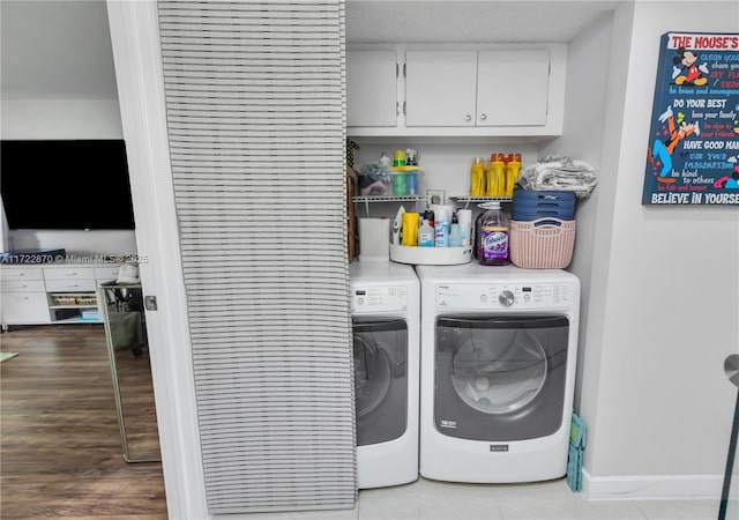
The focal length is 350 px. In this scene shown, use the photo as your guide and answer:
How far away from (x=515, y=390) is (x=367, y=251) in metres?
0.91

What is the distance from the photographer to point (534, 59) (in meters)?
1.63

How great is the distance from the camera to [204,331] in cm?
129

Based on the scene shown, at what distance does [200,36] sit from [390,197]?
102 cm

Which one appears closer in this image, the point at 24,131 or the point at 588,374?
the point at 588,374

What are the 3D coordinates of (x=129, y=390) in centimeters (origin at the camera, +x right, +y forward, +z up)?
(-126, 185, -68)

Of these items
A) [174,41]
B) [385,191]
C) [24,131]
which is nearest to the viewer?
[174,41]

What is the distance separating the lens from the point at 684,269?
1327mm

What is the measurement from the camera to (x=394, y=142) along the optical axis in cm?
194

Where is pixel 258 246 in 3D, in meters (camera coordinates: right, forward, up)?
(-0.40, 1.25, 0.05)

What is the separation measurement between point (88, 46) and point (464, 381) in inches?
118

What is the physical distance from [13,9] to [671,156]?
9.96 ft

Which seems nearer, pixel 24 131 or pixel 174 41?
pixel 174 41

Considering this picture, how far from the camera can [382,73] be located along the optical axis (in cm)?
164

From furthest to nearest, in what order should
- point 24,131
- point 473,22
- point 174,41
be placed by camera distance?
point 24,131, point 473,22, point 174,41

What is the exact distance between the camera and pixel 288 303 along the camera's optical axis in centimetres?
129

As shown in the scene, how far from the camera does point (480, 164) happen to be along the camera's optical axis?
187cm

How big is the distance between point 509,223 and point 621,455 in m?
1.08

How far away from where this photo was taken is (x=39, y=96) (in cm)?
338

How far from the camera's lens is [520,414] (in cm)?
150

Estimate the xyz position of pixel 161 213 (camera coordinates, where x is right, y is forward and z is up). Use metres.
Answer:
(-0.70, 1.19, 0.16)

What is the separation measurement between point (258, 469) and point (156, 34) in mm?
1600

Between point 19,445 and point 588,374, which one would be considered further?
point 19,445
